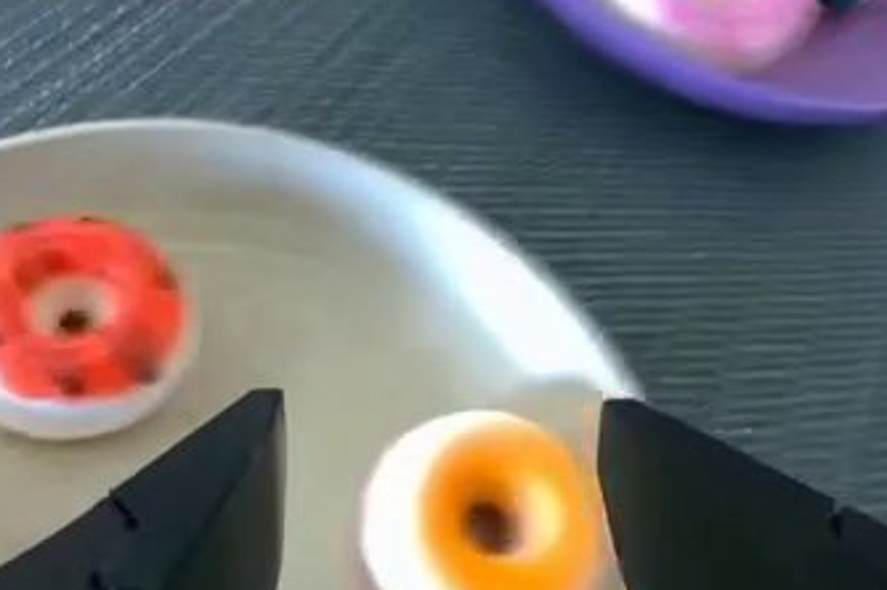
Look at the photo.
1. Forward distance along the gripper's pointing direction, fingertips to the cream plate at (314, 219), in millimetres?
115mm
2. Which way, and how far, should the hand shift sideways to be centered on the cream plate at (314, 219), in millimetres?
Left: 26mm
